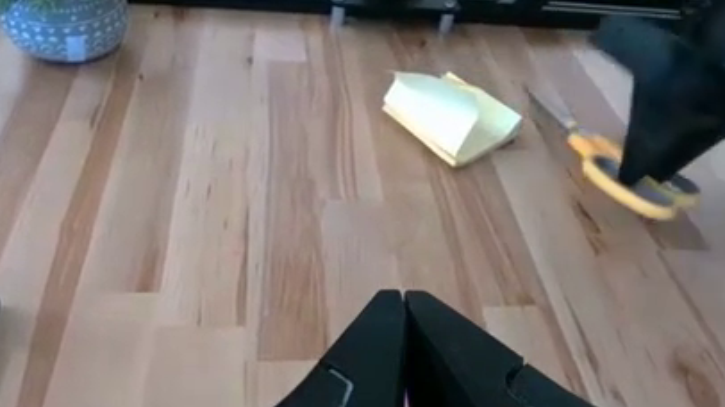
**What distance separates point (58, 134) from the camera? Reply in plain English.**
Close to 40.5 centimeters.

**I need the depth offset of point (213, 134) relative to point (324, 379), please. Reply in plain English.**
About 35.5 centimeters further away.

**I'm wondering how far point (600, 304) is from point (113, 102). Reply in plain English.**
That's roughly 37.2 centimeters.

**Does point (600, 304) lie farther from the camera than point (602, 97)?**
No.

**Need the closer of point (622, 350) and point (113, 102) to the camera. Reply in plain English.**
Point (622, 350).

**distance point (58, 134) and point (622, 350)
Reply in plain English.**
They're about 39.4 centimeters apart.

